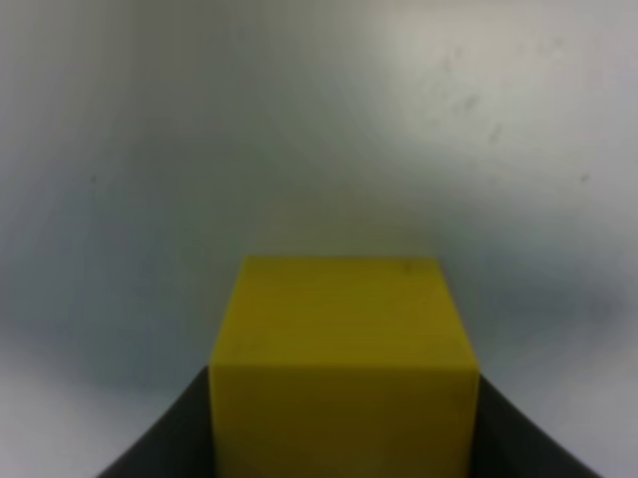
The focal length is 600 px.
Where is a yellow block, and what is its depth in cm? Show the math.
Pixel: (344, 368)
Edge pixels: (210, 367), (477, 367)
Span in pixels = 477 - 210 = 267 px
Real span ≈ 4.1 cm
Distance = focal length · real span / span in pixels = 600 · 4.1 / 267 = 9.2 cm
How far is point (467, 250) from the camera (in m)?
0.13
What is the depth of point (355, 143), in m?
0.12
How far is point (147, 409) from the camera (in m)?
0.16
